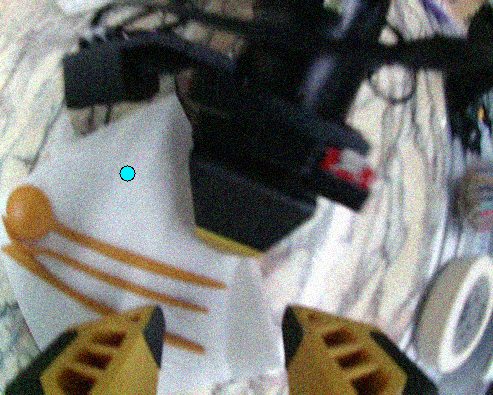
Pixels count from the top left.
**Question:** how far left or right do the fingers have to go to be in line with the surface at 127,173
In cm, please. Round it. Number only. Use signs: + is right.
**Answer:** -6

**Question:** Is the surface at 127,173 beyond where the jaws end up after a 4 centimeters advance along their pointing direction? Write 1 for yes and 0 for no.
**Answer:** 1

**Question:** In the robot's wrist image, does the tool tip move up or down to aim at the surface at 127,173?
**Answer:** up

